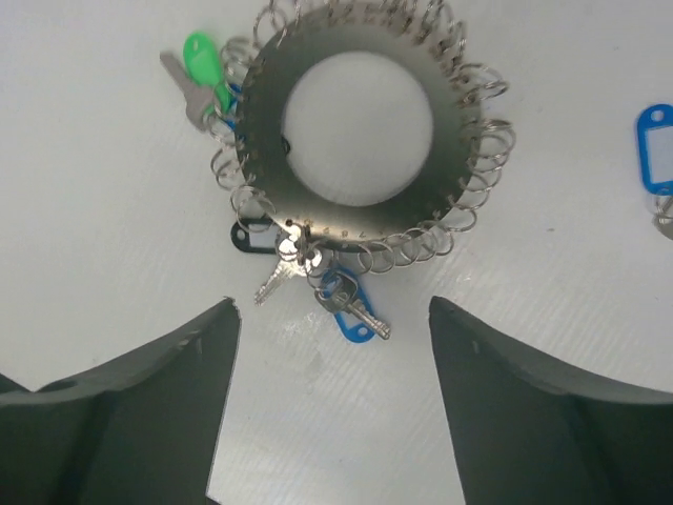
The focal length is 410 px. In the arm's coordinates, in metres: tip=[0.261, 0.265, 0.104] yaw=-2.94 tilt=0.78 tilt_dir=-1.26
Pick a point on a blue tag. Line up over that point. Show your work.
Blue tag: at (655, 121)
Spot straight below the gripper: (352, 271)
Gap right in the picture ≈ 0.162 m
Gap up in the picture ≈ 0.083 m
Picture right, in the arm's axes = (cos(yaw), sin(yaw)) = (cos(-2.94), sin(-2.94)) = (-0.980, -0.200)
Picture up, in the arm's axes = (-sin(yaw), cos(yaw)) = (0.200, -0.980)
Move = gap right × picture right + gap up × picture up = 0.162 × (-0.980, -0.200) + 0.083 × (0.200, -0.980) = (-0.142, -0.114) m
New position = tip + move = (0.261, 0.265) + (-0.142, -0.114) = (0.119, 0.151) m
Distance to move = √((-0.142)² + (-0.114)²) = 0.182 m
Lined up before the move (within 0.02 m)? 0.182 ≥ 0.02, so no
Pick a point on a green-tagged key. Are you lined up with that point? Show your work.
Green-tagged key: at (200, 53)
Spot straight below the gripper: (352, 271)
Gap right in the picture ≈ -0.087 m
Gap up in the picture ≈ 0.125 m
Picture right, in the arm's axes = (cos(yaw), sin(yaw)) = (cos(-2.94), sin(-2.94)) = (-0.980, -0.200)
Picture up, in the arm's axes = (-sin(yaw), cos(yaw)) = (0.200, -0.980)
Move = gap right × picture right + gap up × picture up = -0.087 × (-0.980, -0.200) + 0.125 × (0.200, -0.980) = (0.110, -0.105) m
New position = tip + move = (0.261, 0.265) + (0.110, -0.105) = (0.371, 0.160) m
Distance to move = √(0.110² + (-0.105)²) = 0.152 m
Lined up (within 0.02 m)? 0.152 ≥ 0.02, so no
